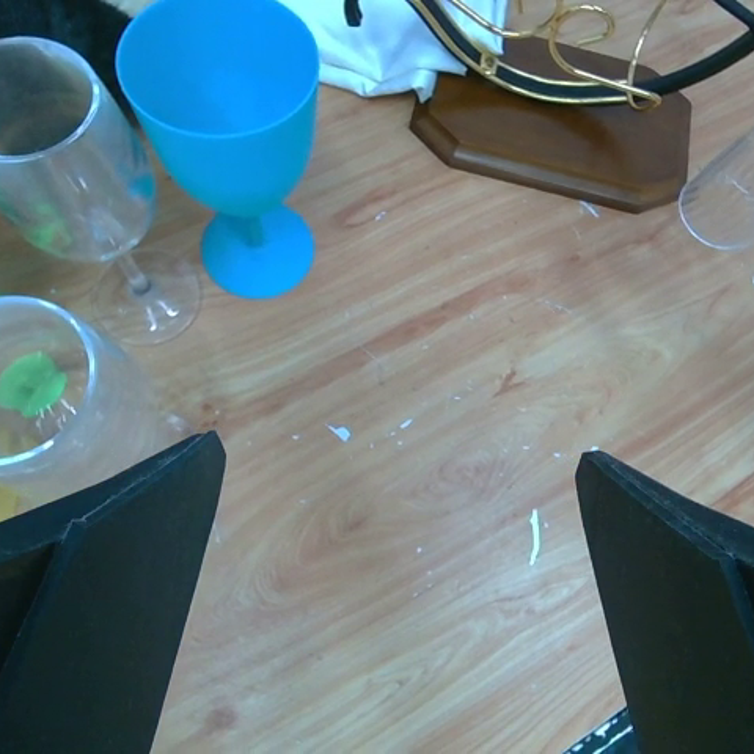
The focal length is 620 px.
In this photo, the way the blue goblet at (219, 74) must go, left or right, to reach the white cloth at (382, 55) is right.
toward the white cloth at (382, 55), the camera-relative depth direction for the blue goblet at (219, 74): farther
